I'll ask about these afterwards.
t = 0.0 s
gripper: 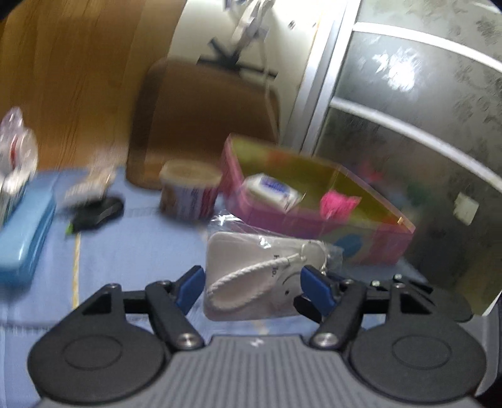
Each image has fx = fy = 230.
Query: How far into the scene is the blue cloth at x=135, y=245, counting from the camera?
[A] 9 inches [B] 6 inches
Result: A
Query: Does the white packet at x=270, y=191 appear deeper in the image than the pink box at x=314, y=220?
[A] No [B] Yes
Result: B
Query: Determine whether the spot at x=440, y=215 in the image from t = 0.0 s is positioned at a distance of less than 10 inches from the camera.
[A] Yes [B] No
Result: B
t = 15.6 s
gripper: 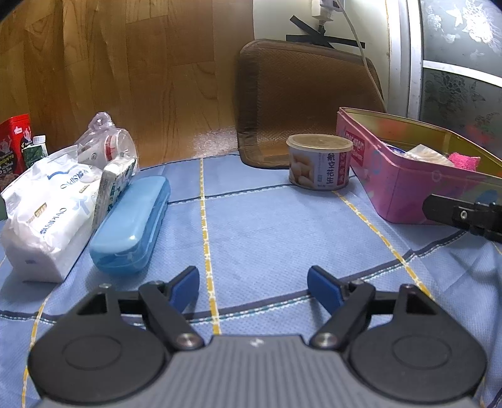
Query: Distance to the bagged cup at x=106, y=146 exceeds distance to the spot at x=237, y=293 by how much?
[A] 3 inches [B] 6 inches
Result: B
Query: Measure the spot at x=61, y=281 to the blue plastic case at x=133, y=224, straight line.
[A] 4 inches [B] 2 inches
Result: A
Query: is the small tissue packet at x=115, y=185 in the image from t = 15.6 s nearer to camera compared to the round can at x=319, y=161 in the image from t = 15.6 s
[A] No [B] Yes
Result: B
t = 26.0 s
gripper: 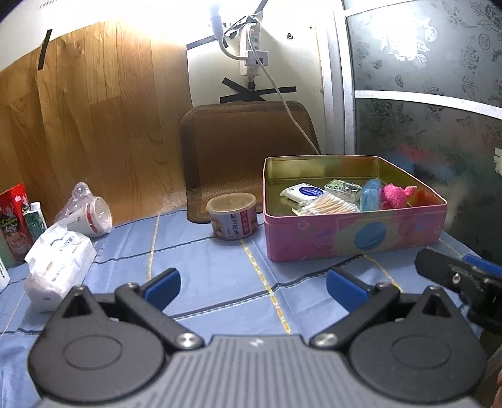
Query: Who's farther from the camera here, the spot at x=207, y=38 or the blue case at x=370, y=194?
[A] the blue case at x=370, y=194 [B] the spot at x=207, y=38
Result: B
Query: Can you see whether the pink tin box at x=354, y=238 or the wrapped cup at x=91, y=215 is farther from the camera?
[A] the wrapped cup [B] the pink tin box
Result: A
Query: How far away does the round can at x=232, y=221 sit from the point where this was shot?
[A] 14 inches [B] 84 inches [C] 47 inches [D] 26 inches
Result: A
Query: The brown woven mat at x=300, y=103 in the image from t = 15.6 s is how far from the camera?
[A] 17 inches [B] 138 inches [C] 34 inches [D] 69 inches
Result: A
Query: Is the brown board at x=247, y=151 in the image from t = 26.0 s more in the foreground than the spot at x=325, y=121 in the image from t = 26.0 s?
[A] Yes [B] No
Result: A
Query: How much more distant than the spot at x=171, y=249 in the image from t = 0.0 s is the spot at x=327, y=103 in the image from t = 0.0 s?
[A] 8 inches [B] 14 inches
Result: B
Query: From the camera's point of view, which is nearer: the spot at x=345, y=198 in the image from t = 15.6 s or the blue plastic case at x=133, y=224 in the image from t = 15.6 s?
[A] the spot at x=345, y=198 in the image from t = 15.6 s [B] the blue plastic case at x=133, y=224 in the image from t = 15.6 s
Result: B
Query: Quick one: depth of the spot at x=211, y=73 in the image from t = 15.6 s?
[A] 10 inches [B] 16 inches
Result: B
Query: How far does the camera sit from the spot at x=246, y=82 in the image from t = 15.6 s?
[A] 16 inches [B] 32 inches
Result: A
